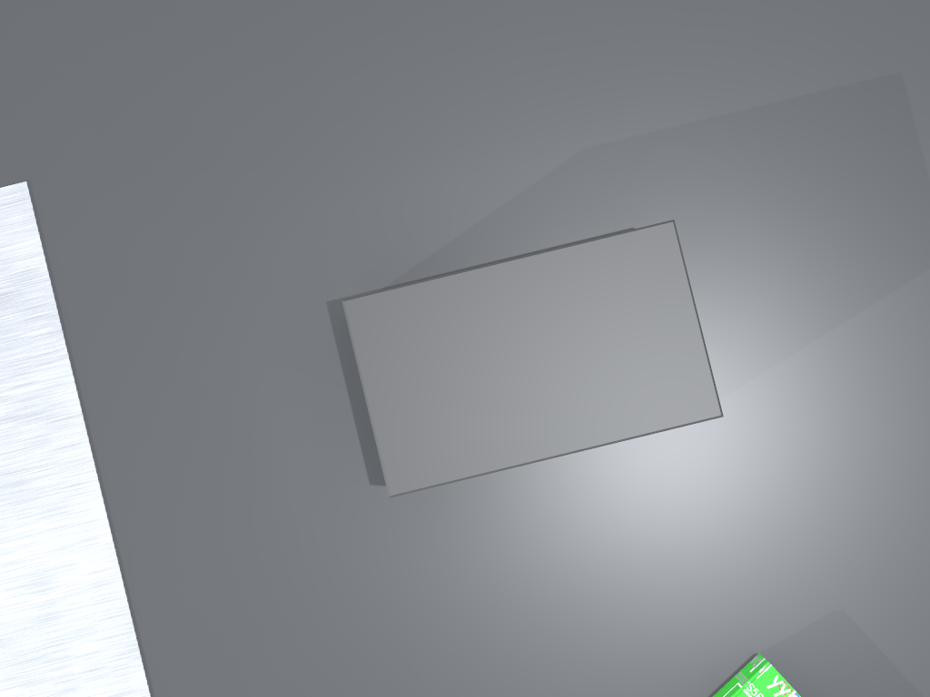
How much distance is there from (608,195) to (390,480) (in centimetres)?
14.1

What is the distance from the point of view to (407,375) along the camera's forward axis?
0.39m

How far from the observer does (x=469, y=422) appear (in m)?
0.39

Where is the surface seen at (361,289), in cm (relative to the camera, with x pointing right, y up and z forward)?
(-4.0, 2.3, 43.9)

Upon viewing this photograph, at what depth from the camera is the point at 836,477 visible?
43.6 cm

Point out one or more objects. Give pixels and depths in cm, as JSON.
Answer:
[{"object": "box", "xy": [531, 358], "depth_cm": 39.3}]

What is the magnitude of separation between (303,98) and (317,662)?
21.7 centimetres

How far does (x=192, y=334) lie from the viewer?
17.25 inches

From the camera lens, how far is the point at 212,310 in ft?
1.44

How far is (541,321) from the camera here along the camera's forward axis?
0.39m

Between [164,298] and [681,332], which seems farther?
[164,298]

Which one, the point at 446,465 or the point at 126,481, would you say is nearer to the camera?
the point at 446,465

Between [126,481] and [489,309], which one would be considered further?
[126,481]

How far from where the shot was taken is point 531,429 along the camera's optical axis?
1.288 feet

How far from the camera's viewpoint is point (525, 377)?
39.3cm

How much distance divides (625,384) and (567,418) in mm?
23

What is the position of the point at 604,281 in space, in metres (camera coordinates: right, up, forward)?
(0.048, 0.023, 0.394)

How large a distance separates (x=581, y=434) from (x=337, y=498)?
10.3 centimetres
